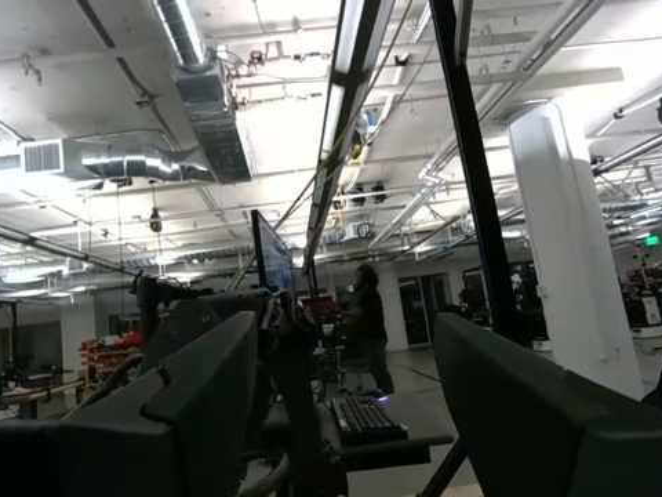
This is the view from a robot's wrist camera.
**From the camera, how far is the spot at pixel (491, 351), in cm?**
Approximately 8.4 centimetres.

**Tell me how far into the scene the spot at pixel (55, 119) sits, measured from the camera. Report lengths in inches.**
133.5 inches from the camera.

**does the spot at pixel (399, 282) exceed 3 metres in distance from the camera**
Yes

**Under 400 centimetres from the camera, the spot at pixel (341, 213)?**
No

